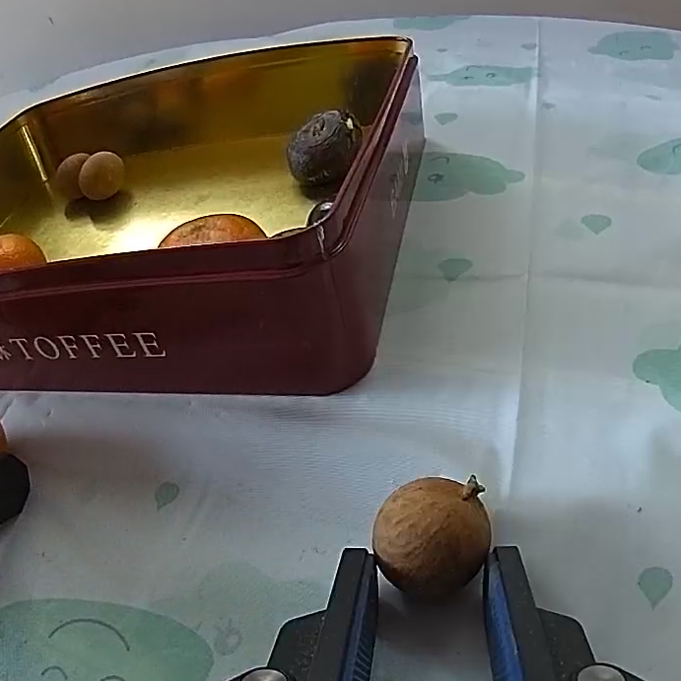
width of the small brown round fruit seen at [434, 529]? About 24 mm
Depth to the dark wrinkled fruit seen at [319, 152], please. About 232 mm
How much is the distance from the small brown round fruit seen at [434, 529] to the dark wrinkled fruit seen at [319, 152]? About 181 mm
